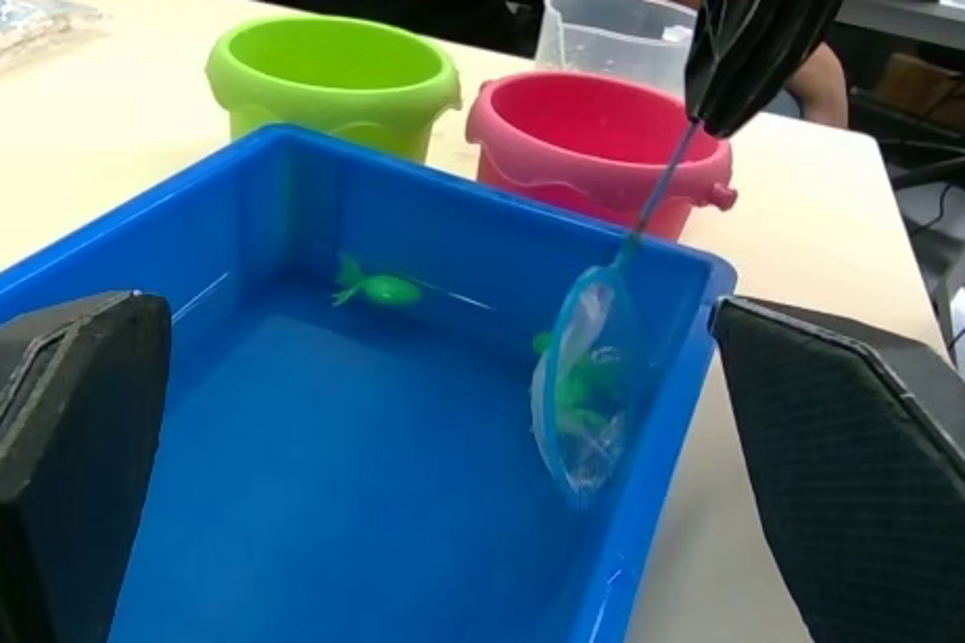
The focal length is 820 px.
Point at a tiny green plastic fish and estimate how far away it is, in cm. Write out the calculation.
Pixel: (391, 291)
Edges: (337, 279), (415, 303)
Apparent size = √((415 - 337)² + (303 - 279)²) = 82 px
Real size ≈ 3.7 cm
Distance from the camera = focal length × real size / apparent size = 820 × 3.7 / 82 = 37.0 cm
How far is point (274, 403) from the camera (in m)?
0.32
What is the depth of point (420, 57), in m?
0.39
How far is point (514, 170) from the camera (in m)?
0.31
